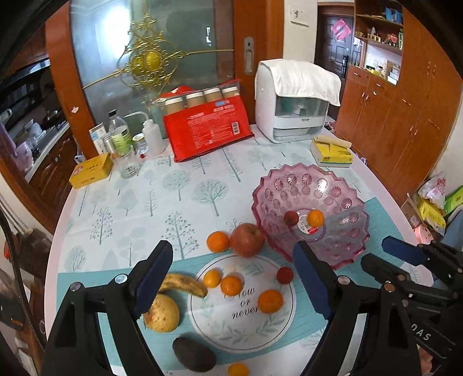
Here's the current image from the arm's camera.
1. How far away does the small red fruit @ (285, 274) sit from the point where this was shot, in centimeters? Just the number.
29.5
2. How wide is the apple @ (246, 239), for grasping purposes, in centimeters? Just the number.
6.4
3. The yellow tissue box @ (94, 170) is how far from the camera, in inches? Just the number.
19.4
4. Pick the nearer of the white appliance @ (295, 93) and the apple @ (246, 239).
apple
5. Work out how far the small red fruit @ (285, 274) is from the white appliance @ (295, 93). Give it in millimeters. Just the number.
483
